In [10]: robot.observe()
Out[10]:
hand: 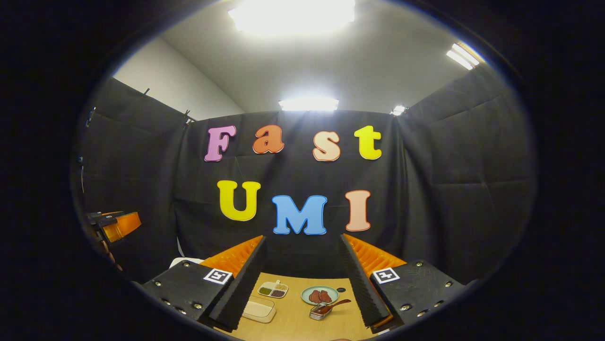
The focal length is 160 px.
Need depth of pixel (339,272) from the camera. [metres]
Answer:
Roughly 0.814 m
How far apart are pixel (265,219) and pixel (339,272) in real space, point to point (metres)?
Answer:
Roughly 0.672 m
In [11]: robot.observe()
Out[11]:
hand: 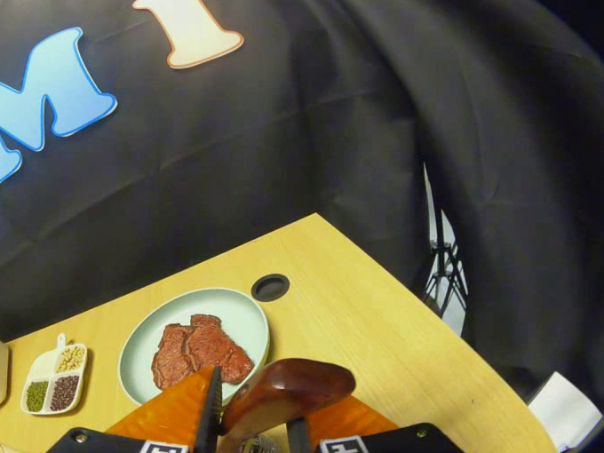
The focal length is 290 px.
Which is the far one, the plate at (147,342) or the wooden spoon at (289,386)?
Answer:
The plate
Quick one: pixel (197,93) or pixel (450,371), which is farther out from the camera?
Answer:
Pixel (197,93)
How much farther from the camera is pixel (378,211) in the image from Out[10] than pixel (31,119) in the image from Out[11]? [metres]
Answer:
0.536 m
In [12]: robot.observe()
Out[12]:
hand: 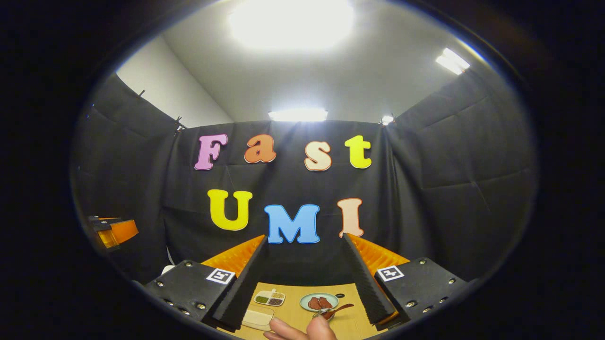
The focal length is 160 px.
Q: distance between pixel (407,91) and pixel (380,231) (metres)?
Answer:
Roughly 2.631 m
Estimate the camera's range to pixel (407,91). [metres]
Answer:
Roughly 1.822 m
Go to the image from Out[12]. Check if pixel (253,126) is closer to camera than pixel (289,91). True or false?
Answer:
True
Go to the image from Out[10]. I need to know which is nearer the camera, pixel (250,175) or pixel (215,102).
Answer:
Pixel (250,175)
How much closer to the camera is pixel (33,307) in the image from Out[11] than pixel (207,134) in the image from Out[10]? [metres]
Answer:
0.578 m
